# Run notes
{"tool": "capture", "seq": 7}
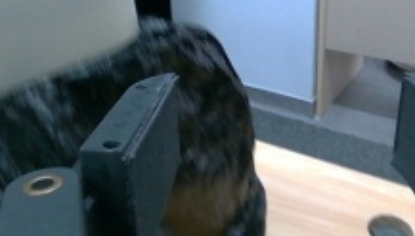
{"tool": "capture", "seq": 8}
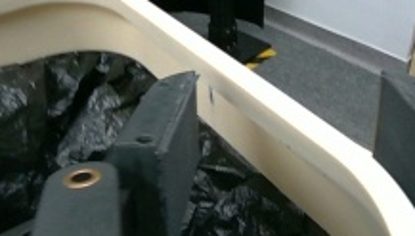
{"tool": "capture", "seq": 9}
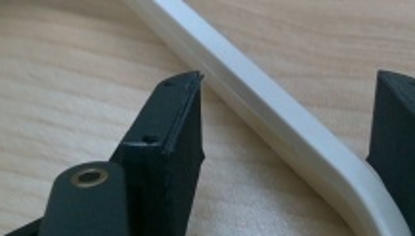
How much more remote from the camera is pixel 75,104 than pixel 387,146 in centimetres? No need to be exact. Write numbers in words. five centimetres
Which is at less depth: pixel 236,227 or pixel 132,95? pixel 236,227
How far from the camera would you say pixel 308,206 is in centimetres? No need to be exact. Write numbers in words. twelve centimetres
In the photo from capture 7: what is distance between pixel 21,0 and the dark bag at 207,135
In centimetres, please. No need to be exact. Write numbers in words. eleven centimetres
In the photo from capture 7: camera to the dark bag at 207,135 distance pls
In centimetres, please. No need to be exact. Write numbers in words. twenty-one centimetres
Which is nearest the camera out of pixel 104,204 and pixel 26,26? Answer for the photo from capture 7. pixel 104,204
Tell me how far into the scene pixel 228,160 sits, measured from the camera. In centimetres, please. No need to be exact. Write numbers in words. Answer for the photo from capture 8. twelve centimetres
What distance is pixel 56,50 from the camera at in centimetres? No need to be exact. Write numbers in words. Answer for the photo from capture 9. fifteen centimetres
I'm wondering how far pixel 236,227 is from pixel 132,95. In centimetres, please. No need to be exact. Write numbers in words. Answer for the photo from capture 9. five centimetres
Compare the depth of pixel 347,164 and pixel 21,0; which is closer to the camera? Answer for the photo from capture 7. pixel 21,0
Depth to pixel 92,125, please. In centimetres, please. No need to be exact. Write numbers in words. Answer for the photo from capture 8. fifteen centimetres
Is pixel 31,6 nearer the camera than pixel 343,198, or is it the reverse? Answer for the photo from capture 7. pixel 31,6
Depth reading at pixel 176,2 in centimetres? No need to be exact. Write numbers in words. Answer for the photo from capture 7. one hundred ninety-five centimetres
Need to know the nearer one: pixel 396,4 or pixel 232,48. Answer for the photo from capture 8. pixel 396,4
